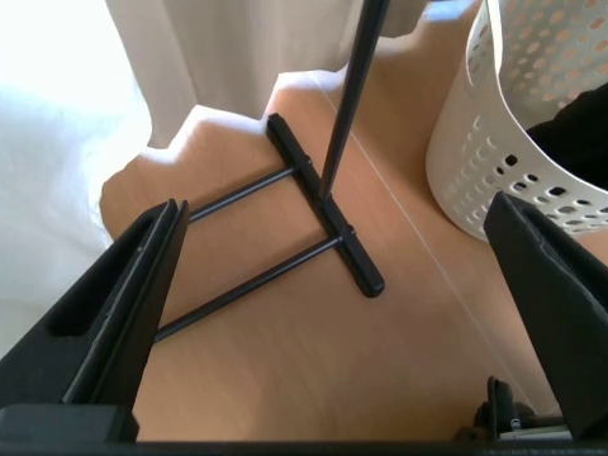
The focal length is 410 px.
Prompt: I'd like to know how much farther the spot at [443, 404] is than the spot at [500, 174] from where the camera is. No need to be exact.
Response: Approximately 119 millimetres.

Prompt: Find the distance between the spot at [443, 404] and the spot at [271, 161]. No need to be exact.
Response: Approximately 537 millimetres.

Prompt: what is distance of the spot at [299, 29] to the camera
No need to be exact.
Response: Approximately 760 millimetres.

